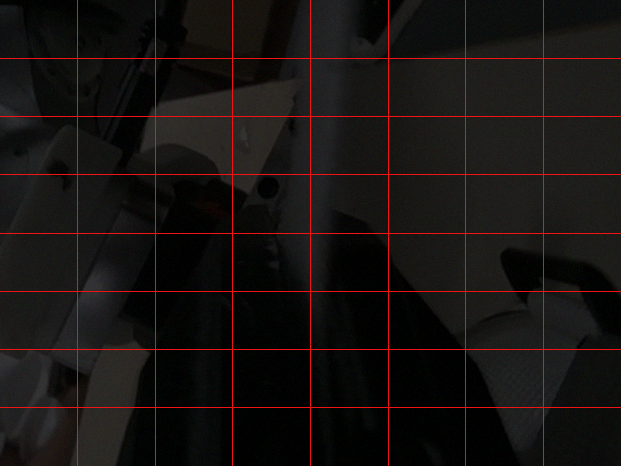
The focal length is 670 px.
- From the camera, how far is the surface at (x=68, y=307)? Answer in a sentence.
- It's 0.138 m away.
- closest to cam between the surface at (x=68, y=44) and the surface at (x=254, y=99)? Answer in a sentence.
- The closer one is the surface at (x=68, y=44).
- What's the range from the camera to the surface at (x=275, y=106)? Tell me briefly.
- Roughly 0.365 m.
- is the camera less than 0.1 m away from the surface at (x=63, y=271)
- no
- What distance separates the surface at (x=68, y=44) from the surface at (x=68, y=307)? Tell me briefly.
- About 0.110 m apart.
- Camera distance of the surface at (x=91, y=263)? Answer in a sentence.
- I'd estimate 0.138 m.
